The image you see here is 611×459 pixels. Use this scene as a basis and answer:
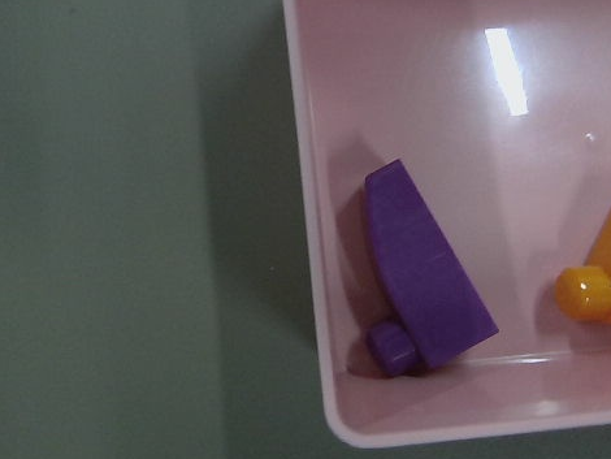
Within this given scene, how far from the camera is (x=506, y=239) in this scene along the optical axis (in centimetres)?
32.2

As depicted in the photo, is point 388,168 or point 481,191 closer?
point 388,168

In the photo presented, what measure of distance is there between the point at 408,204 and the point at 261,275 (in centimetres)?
8.6

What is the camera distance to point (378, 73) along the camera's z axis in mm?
330

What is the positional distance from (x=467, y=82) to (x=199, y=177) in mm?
155

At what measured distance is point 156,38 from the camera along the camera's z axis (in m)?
0.332

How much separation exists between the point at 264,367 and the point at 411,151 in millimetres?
138

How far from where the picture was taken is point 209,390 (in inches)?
12.40

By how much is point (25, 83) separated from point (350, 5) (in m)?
0.184

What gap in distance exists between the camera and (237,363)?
1.038 ft

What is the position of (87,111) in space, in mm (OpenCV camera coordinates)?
(-118, -64, 328)

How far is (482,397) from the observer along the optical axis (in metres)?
0.254

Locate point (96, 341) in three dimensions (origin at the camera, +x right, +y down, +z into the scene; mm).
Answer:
(-108, 58, 317)

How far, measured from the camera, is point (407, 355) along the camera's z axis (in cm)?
29.0

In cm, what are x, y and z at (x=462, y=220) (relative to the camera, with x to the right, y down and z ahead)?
(8.4, -0.5, 32.3)

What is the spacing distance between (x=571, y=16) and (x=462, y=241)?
0.468 feet

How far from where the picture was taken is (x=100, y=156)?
32.6 centimetres

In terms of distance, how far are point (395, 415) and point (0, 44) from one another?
0.284 meters

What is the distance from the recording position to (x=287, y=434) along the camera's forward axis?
31.3cm

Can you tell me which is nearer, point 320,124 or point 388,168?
point 388,168

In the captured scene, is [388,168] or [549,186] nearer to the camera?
[388,168]
